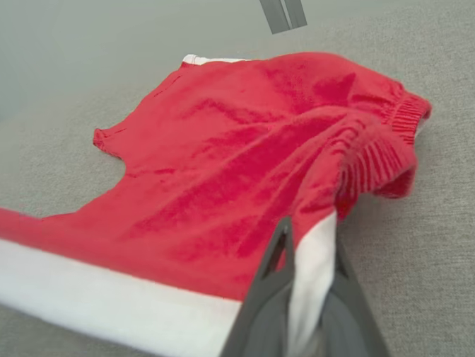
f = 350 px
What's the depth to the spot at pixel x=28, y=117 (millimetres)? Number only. 572
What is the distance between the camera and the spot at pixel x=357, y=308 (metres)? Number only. 0.066
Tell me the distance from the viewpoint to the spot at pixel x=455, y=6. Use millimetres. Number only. 311
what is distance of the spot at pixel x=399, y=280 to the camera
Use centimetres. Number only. 16.4
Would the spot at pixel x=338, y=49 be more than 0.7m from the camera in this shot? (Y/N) N
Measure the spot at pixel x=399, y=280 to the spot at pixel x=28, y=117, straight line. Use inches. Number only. 23.0
